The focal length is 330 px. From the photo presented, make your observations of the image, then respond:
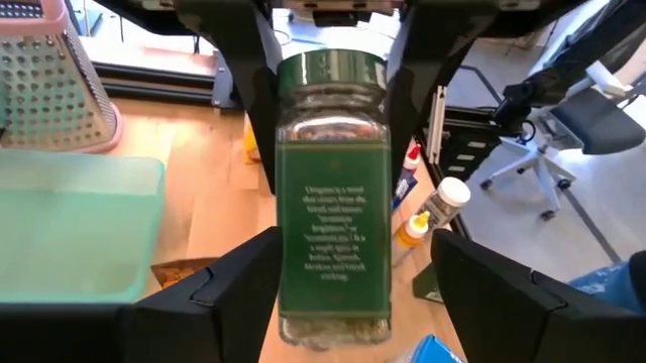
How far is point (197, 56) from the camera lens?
69.6 centimetres

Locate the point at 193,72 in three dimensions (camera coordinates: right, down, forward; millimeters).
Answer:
(-268, -229, 658)

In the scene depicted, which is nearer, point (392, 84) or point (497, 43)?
point (392, 84)

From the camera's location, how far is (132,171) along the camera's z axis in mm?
438

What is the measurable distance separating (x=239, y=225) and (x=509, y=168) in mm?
1935

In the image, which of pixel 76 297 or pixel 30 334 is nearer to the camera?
pixel 30 334

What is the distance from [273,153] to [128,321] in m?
0.102

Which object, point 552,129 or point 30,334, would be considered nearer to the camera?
point 30,334

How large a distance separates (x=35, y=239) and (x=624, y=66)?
94.67 inches

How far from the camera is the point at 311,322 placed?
11.7 centimetres

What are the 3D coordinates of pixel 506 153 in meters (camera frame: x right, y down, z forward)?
(1.211, -0.209, 2.182)

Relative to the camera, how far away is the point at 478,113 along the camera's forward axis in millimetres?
789

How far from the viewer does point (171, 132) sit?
553mm

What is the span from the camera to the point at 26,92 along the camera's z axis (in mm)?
401

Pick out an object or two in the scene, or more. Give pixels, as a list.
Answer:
- glass spice jar (333, 202)

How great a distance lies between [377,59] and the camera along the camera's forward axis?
120 mm

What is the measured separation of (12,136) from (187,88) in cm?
27.1

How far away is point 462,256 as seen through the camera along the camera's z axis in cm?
8.5
